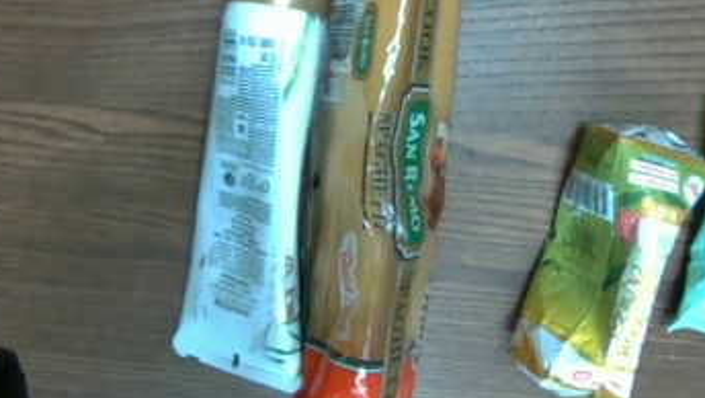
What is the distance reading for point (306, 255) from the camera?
32.9 cm

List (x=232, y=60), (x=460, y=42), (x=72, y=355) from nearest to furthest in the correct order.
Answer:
(x=232, y=60), (x=460, y=42), (x=72, y=355)

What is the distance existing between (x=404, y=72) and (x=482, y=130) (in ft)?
0.260

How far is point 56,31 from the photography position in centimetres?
34.2

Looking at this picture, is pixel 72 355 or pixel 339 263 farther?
pixel 72 355

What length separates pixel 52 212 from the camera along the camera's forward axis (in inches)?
14.06

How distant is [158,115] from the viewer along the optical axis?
1.147 feet

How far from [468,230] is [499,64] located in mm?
90

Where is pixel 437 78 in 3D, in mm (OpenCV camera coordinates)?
(40, -56, 309)

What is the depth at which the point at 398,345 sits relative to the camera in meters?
0.317

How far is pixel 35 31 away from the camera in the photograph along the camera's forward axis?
34.2 cm

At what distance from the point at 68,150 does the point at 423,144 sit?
187 millimetres

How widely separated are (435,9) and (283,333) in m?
0.170

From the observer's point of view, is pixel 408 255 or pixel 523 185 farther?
pixel 523 185

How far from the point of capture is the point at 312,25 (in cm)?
30.0

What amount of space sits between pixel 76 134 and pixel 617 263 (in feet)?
0.920

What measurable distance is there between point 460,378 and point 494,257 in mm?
71

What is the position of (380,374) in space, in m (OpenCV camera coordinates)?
(0.013, 0.079, 0.309)

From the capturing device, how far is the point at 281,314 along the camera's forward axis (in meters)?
0.326

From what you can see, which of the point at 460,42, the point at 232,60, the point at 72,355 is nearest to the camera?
the point at 232,60

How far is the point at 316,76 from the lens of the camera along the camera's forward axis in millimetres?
306

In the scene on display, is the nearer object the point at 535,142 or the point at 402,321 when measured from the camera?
the point at 402,321

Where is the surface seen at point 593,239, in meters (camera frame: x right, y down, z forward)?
(0.119, 0.019, 0.330)
